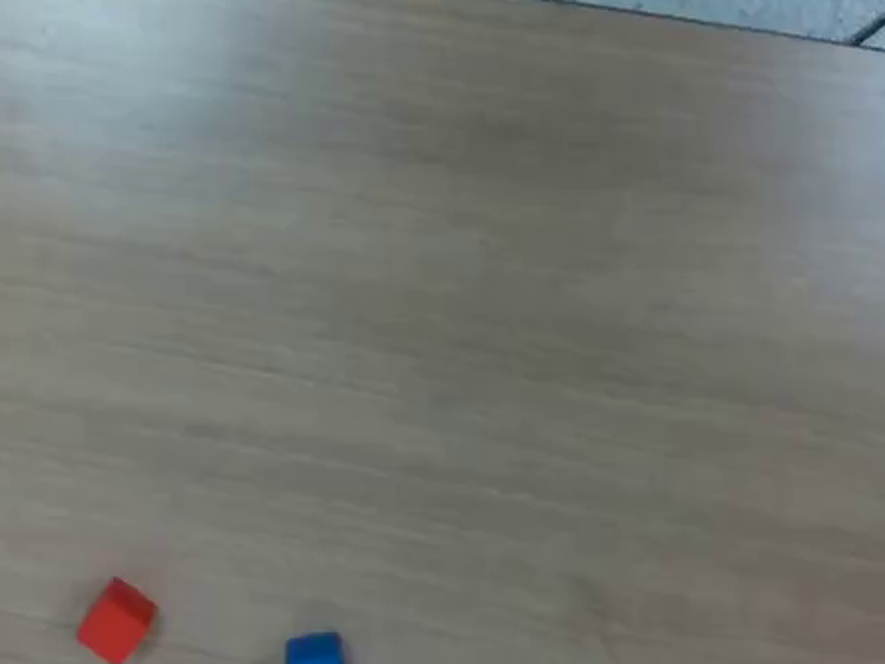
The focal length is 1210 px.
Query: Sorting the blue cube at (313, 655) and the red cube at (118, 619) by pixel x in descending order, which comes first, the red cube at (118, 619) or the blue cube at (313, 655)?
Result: the blue cube
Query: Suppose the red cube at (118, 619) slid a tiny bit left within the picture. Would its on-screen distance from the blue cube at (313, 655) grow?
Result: yes
